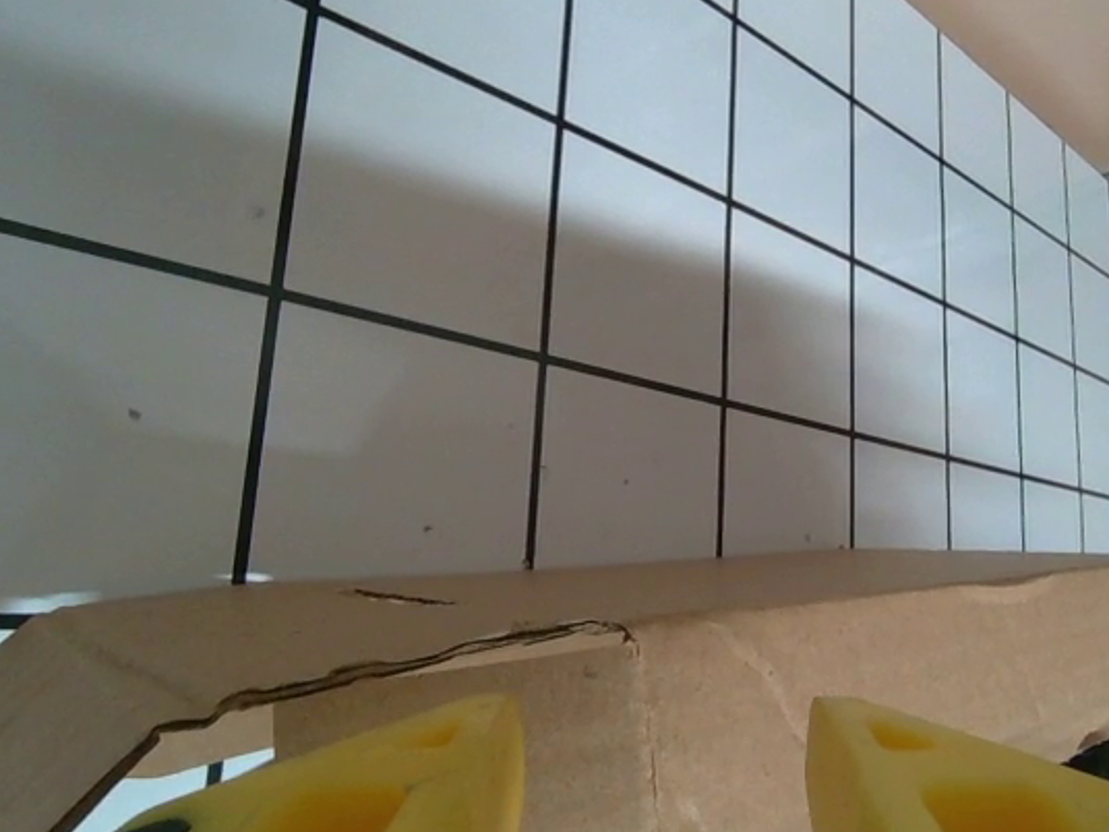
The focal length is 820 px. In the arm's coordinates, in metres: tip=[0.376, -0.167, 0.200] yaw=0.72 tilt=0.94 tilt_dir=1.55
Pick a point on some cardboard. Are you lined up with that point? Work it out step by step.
Cardboard: at (667, 679)
Going straight down, the gripper lands at: (519, 706)
Gap right in the picture ≈ 0.025 m
Gap up in the picture ≈ 0.002 m
Picture right, in the arm's axes = (cos(yaw), sin(yaw)) = (cos(0.72), sin(0.72)) = (0.752, 0.659)
Picture up, in the arm's axes = (-sin(yaw), cos(yaw)) = (-0.659, 0.752)
Move = gap right * picture right + gap up * picture up = 0.025 * (0.752, 0.659) + 0.002 * (-0.659, 0.752) = (0.017, 0.018) m
Target = tip + move = (0.376, -0.167) + (0.017, 0.018) = (0.393, -0.149) m
Distance to move = sqrt(0.017^2 + 0.018^2) = 0.025 m
Lined up (within 0.02 m)? 0.025 >= 0.02, so no
